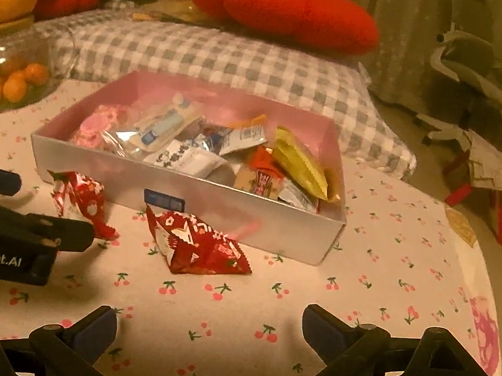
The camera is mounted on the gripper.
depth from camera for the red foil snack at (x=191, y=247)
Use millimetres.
That's 192 mm.
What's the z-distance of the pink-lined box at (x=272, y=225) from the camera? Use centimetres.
It's 22.2 cm away.
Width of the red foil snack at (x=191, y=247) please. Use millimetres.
That'd be about 35 mm.
